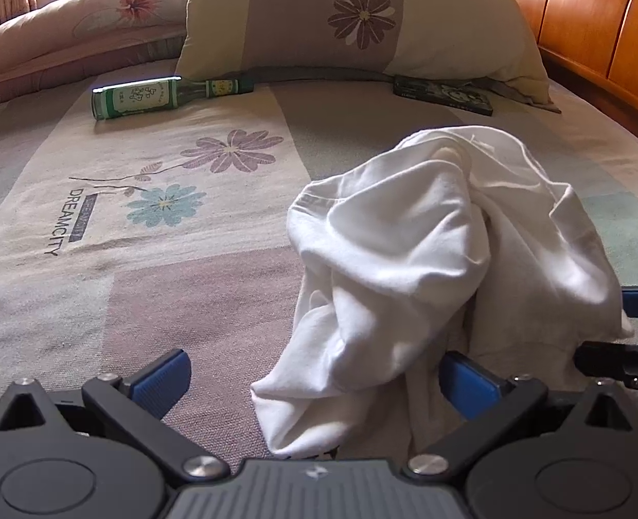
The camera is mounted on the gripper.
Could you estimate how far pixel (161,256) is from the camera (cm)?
Roughly 27.5 centimetres from the viewpoint.

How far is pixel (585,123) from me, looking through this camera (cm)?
It's 55.6 centimetres away.

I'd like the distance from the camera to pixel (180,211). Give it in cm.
It's 31.7 centimetres away.

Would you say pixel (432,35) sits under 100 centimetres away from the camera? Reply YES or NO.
YES

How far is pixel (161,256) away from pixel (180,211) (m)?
About 0.057 metres.

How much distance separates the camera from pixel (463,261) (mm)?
Roughly 133 millimetres from the viewpoint.

